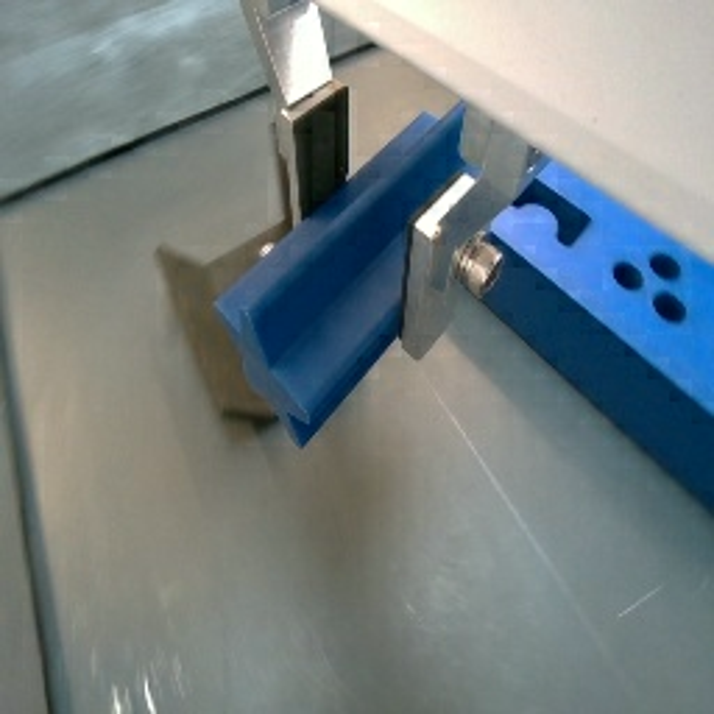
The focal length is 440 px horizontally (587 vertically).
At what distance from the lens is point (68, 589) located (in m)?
0.242

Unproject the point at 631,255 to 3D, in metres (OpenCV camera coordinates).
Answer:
(0.181, -0.049, 0.277)

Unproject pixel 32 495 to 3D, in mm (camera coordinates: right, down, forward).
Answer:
(-196, 64, 267)

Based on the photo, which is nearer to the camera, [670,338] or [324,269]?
[324,269]

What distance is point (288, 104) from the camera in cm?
13.1

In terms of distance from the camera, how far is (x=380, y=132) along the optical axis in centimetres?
42.0

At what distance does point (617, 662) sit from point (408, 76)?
1.401ft

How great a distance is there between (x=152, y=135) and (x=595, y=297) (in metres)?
0.398

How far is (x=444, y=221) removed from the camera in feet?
0.360

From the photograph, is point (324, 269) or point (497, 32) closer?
point (497, 32)

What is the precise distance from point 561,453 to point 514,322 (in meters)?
0.076

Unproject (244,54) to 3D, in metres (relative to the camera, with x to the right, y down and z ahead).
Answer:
(-0.106, -0.230, 0.438)

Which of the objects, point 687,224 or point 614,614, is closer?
point 687,224

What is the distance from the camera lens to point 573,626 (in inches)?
9.04

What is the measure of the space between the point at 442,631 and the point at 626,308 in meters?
0.178

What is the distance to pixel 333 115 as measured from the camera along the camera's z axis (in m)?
0.139

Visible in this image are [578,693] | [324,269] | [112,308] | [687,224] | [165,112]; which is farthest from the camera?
[165,112]

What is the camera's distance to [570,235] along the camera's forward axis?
1.018ft

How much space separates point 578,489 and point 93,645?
0.283 metres

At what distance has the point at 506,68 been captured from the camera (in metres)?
0.069

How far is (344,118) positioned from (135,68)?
363mm

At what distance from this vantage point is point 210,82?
1.408ft

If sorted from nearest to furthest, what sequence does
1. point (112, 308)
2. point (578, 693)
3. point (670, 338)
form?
1. point (578, 693)
2. point (670, 338)
3. point (112, 308)
